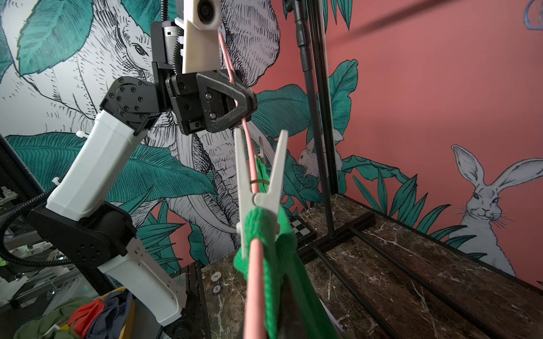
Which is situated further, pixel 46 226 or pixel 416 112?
pixel 416 112

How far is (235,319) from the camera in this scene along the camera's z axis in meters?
0.549

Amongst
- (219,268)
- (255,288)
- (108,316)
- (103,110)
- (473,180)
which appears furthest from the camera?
(219,268)

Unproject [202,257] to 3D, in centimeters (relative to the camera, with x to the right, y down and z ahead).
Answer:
(-28.2, 32.5, 80.0)

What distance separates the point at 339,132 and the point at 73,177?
2.828ft

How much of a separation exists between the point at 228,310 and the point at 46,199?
0.500 m

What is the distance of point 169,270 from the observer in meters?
0.754

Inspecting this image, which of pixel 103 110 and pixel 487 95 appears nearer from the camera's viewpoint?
pixel 103 110

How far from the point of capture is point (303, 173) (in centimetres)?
91.3

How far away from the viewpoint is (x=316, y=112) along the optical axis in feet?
1.732

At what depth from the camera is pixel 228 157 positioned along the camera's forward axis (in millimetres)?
739

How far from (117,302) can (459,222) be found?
104.0 centimetres

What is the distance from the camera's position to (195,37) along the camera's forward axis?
21.6 centimetres

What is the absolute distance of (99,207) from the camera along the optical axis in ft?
1.115

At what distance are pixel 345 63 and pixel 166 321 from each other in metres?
0.913

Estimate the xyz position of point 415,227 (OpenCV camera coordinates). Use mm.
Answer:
(531, 179, 687)

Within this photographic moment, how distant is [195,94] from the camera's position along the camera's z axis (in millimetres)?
228
